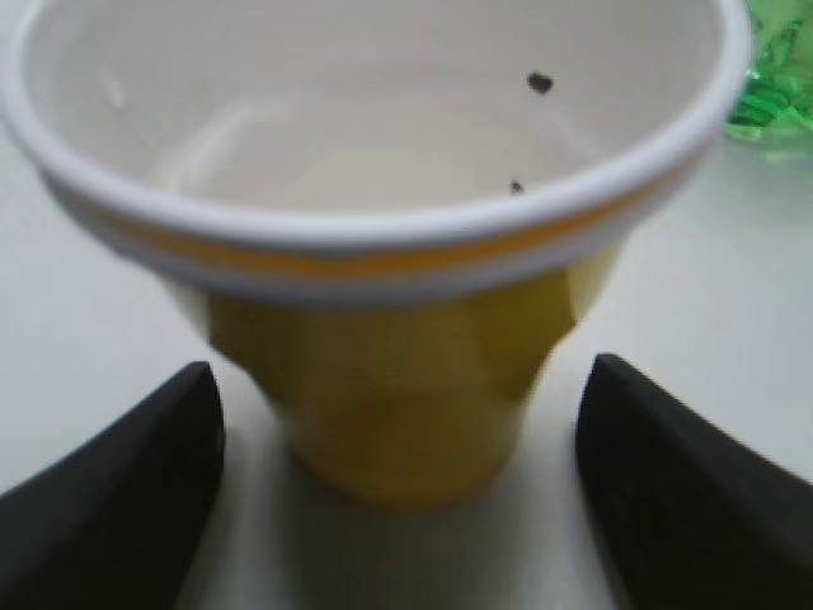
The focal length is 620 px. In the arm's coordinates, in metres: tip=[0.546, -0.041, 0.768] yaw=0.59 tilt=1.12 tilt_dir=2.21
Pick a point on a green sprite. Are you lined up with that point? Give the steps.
Green sprite: pixel (778, 83)
Where the gripper would land if it went straight down: (404, 419)
Gap right in the image ≈ 0.107 m
Gap up in the image ≈ 0.095 m
Image right, in the arm's axes = (cos(yaw), sin(yaw)) = (cos(0.59), sin(0.59)) = (0.831, 0.556)
Image up, in the arm's axes = (-sin(yaw), cos(yaw)) = (-0.556, 0.831)
Move = gap right × image right + gap up × image up = 0.107 × (0.831, 0.556) + 0.095 × (-0.556, 0.831) = (0.036, 0.138) m
Goal = tip + move = (0.546, -0.041) + (0.036, 0.138) = (0.582, 0.097) m
Distance to move = √(0.036² + 0.138²) = 0.143 m
Lined up (within 0.02 m)? 0.143 ≥ 0.02, so no
